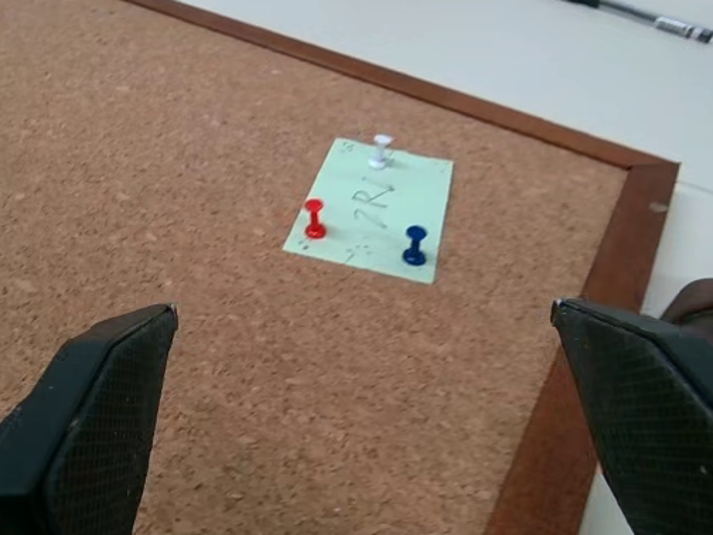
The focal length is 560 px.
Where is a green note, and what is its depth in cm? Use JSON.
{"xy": [368, 210], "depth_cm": 20.2}
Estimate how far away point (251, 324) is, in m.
0.16
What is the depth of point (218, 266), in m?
0.18
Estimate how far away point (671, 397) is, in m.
0.07
